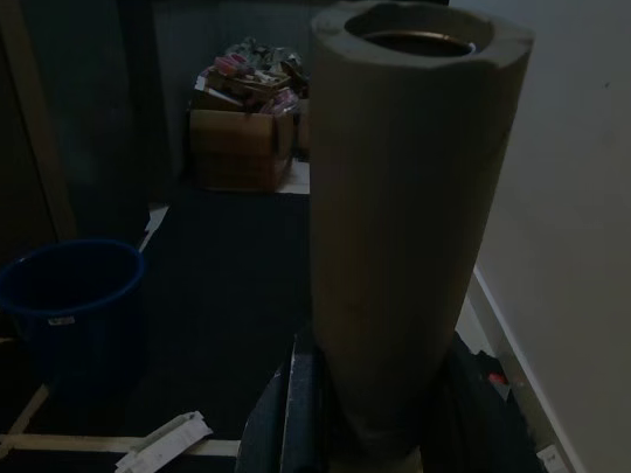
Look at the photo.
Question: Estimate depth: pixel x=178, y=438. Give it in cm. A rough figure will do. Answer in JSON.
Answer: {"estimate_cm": 77}

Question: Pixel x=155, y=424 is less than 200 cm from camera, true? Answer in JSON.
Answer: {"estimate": true}

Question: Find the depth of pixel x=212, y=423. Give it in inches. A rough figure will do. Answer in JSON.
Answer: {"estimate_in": 32}

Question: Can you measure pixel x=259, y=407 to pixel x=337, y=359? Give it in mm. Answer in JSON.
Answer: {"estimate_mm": 15}

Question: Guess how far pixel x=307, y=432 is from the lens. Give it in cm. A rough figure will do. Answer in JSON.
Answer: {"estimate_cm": 7}

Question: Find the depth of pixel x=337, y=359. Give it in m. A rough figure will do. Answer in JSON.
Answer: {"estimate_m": 0.07}

